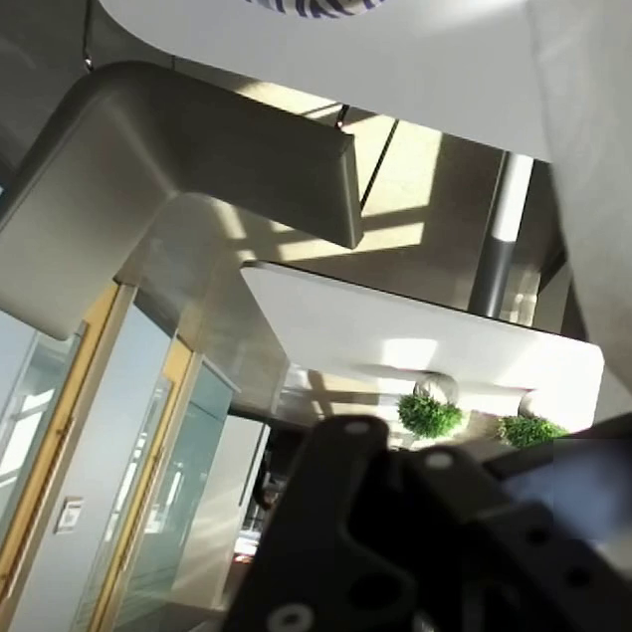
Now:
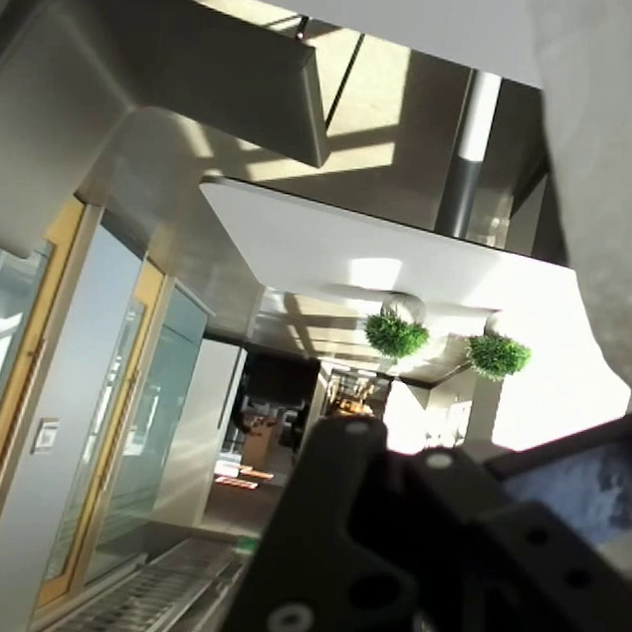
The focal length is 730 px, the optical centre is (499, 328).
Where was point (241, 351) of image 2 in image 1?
[264, 427]
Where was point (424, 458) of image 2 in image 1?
on the gripper
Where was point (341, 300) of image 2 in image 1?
[372, 378]
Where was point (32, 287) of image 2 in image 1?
[64, 365]
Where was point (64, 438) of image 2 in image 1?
[87, 517]
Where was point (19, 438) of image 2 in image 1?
[43, 517]
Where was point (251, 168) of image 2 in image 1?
[282, 249]
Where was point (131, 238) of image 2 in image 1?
[162, 316]
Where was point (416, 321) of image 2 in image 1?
[449, 402]
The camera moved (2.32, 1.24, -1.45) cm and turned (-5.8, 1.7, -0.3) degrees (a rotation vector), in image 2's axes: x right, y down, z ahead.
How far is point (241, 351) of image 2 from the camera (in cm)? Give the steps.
Same point in image 1: (264, 427)
Lens distortion: small
Corrected for the turn = (264, 427) rotated by (5.8, -1.7, 0.3) degrees = (242, 352)
Parallax in x = 242 - 241 = 1 px, too small to triangulate
Depth by eye ≈ 654.6 cm
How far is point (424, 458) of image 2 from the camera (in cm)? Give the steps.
Same point in image 1: it moves with the camera, so can't triangulate
Depth by eye ≈ 12.1 cm
